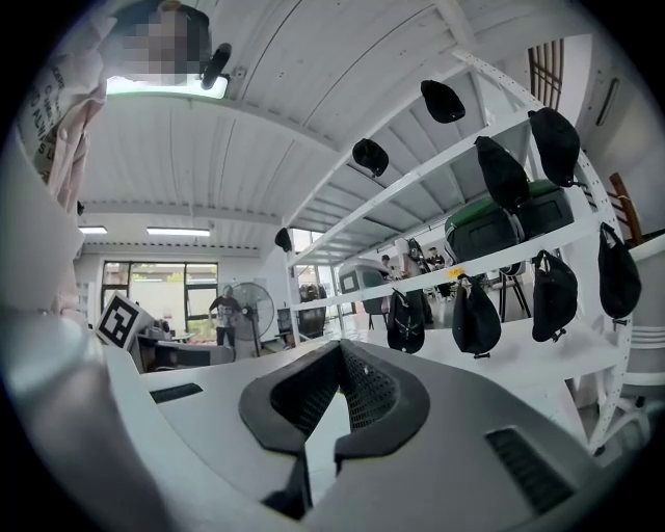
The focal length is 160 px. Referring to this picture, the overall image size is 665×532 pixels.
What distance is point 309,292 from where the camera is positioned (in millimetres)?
4632

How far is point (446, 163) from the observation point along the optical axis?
467mm

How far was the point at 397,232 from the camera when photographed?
1159 millimetres

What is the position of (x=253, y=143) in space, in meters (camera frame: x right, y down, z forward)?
(-0.998, -1.436, 1.452)

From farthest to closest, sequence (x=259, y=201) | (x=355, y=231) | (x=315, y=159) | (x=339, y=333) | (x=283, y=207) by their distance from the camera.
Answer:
(x=283, y=207) → (x=259, y=201) → (x=315, y=159) → (x=339, y=333) → (x=355, y=231)

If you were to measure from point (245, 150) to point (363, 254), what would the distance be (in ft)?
6.18

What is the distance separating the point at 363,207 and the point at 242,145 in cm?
180.7

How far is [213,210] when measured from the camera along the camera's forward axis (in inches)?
89.37

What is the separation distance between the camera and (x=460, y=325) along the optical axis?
14.98 inches

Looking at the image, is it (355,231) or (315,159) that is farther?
(315,159)

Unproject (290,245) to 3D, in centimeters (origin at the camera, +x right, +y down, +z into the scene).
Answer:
(-46.3, -19.2, 150.2)

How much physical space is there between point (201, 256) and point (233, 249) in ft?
2.95

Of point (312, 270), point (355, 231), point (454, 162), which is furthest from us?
point (312, 270)

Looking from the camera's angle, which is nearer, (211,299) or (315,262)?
(315,262)

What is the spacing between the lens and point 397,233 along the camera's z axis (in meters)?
1.18

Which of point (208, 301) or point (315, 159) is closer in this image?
point (315, 159)

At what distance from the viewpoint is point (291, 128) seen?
1.27 metres

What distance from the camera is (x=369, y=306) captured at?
7.947ft

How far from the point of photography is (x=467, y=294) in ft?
1.30

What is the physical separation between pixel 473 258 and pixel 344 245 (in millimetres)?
940

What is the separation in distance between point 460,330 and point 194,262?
16.799 feet

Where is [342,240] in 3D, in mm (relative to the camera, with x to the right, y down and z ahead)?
(37, -187, 1179)

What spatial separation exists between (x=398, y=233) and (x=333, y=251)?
585 millimetres
